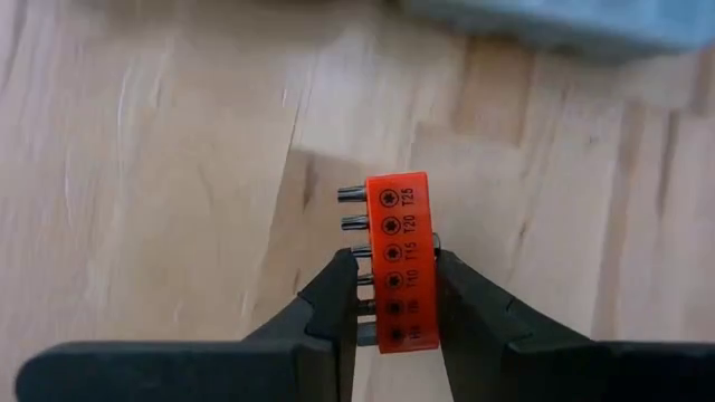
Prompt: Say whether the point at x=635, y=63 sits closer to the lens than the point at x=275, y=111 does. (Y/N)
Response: N.

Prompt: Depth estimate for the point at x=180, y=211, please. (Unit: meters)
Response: 0.118

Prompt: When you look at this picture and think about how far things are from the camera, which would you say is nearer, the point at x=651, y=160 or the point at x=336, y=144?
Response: point at x=336, y=144

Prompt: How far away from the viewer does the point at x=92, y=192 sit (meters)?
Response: 0.114

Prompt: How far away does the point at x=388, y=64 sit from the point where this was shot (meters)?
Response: 0.133

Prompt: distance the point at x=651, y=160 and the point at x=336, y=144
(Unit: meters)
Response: 0.134

